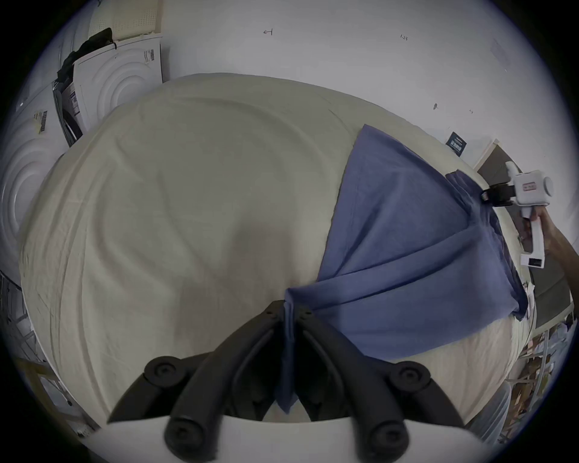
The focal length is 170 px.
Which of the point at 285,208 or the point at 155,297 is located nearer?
the point at 155,297

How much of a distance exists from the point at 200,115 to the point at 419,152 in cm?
50.6

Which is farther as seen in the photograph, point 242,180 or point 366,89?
point 366,89

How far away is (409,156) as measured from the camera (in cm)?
23.4

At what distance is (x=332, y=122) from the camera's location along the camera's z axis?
0.28 m

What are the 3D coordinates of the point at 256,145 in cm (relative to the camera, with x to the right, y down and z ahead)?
(-4.1, -10.7, 19.1)

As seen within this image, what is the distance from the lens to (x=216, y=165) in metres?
0.16

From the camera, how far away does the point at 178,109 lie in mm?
249

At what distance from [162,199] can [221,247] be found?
8.3cm

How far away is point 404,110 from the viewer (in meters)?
0.66

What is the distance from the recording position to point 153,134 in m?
0.19

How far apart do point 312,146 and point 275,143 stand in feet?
0.16

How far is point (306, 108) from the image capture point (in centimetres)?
31.3

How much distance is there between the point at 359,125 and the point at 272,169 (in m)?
0.28

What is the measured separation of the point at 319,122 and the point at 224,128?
168 mm

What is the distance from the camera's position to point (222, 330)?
9.6 centimetres

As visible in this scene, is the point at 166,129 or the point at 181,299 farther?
the point at 166,129

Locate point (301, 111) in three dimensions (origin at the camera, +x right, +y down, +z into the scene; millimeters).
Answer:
(23, -245, 291)

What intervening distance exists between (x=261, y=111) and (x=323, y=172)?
0.19 metres

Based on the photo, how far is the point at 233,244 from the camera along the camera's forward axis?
127 millimetres

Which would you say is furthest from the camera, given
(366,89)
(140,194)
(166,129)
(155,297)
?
(366,89)

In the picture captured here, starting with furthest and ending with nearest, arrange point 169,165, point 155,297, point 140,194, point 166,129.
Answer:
point 166,129 → point 169,165 → point 140,194 → point 155,297

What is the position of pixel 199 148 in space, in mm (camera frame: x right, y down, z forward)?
(-112, -103, 176)
